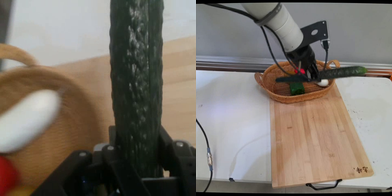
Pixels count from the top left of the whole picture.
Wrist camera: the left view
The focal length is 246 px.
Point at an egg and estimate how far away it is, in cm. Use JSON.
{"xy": [22, 121], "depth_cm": 36.7}
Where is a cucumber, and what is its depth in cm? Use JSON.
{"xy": [137, 85], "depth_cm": 14.2}
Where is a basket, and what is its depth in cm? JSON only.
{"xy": [71, 134], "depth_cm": 39.5}
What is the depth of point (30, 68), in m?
0.367
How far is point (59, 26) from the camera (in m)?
0.477
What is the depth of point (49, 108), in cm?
38.0
